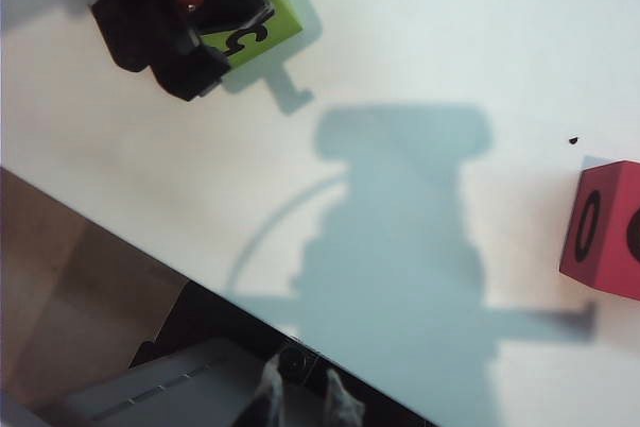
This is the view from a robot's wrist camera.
What's the left-right, up-down, front-back correction to get the jaws on the green block at (253, 40)?
(a) 1.6 inches right, 0.9 inches up and 7.3 inches forward
(b) 1.6 inches right, 0.9 inches down and 7.3 inches forward
(c) 1.6 inches left, 0.9 inches down and 7.3 inches forward
(d) 1.6 inches left, 0.9 inches up and 7.3 inches forward
(d)
gripper axis vs the red letter block at (621, 250): inside 2 inches?
(a) Yes
(b) No
(b)
What is the forward (approach-axis) distance from the jaw tips to the red letter block at (621, 250)?
(a) 6.1 inches
(b) 20.6 inches
(c) 3.3 inches
(d) 11.2 inches
(c)
